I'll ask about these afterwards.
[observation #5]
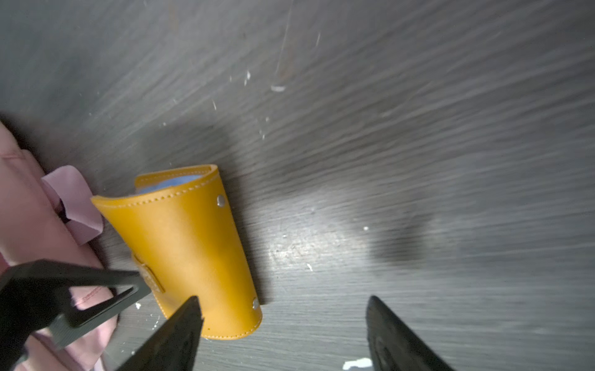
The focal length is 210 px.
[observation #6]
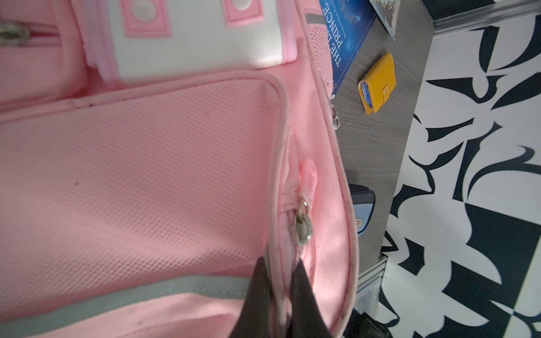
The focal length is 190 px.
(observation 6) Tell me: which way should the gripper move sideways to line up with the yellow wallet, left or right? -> Right.
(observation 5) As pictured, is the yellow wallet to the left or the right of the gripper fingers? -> Left.
